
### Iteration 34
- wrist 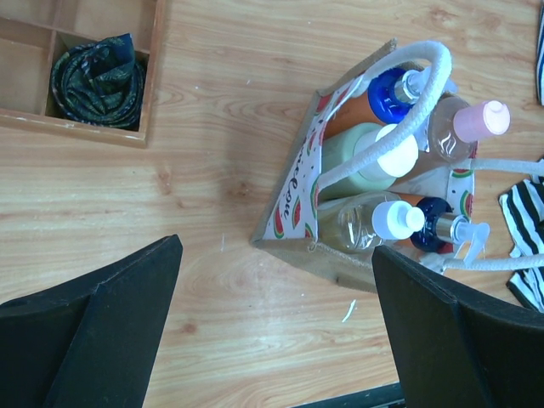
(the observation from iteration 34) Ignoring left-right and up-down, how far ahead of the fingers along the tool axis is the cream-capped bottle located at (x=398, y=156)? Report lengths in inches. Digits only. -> 5.6
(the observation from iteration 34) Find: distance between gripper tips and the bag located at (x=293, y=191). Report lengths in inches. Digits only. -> 7.0

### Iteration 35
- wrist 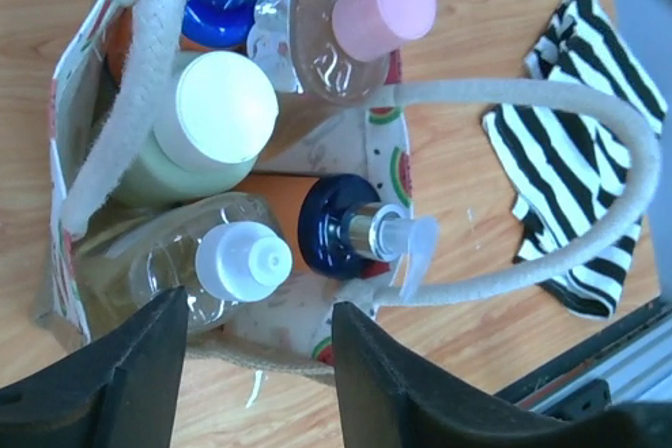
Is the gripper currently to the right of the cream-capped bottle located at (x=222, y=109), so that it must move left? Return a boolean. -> true
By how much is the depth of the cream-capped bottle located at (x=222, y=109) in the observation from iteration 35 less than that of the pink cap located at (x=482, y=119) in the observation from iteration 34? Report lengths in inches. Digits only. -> 1.8
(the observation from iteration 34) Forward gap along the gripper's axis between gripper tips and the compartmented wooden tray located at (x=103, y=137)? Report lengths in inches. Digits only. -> 7.1

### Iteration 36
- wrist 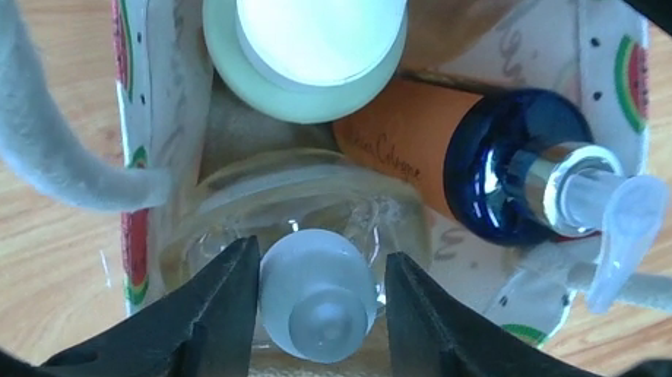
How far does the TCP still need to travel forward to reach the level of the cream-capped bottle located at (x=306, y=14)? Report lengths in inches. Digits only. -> 2.1
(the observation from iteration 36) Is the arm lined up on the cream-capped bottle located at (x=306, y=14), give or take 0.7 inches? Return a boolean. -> false
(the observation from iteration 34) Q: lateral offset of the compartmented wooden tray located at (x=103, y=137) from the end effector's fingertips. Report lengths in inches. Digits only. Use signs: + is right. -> -7.0
